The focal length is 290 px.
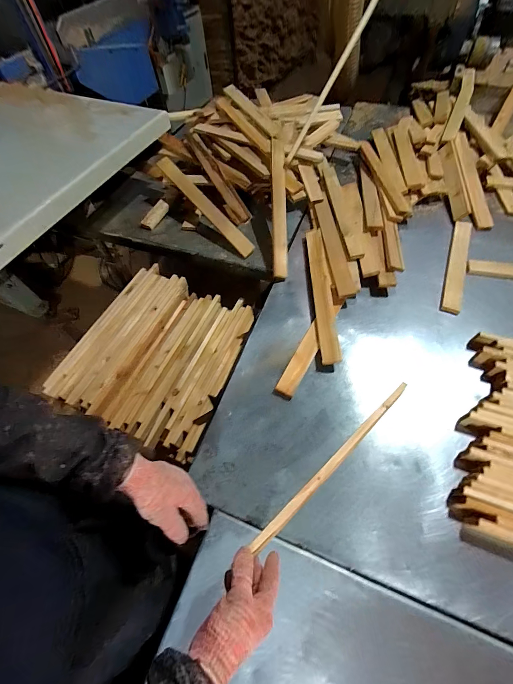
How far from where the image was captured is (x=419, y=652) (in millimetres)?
478

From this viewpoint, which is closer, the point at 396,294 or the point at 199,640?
the point at 199,640

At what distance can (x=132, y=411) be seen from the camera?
814mm

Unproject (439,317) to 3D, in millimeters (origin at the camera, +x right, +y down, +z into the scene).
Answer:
(511, -68, 809)

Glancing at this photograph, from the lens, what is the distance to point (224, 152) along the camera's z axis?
1069mm

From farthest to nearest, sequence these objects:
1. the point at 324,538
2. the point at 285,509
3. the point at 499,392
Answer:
the point at 499,392 > the point at 324,538 > the point at 285,509

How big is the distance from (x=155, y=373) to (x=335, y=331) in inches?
21.29

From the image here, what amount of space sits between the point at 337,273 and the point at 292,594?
0.763 meters

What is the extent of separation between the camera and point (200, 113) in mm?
1149

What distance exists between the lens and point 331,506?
58.8cm

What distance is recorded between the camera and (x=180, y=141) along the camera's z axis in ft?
3.557

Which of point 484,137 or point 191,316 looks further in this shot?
point 484,137

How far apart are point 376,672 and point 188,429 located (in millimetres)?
578

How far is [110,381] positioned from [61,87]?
4.456ft

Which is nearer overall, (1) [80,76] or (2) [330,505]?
(2) [330,505]

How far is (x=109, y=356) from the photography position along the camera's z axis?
862 millimetres

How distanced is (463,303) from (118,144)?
1.164 meters

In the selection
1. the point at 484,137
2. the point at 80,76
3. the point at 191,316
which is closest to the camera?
the point at 191,316

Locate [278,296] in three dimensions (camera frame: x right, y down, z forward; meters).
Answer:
(0.068, -0.137, 0.879)

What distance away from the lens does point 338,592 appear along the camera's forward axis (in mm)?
523

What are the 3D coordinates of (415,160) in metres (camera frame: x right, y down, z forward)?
(0.633, -0.720, 1.152)

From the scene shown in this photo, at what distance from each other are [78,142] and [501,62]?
2.026 m

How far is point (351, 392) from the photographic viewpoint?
0.710 m
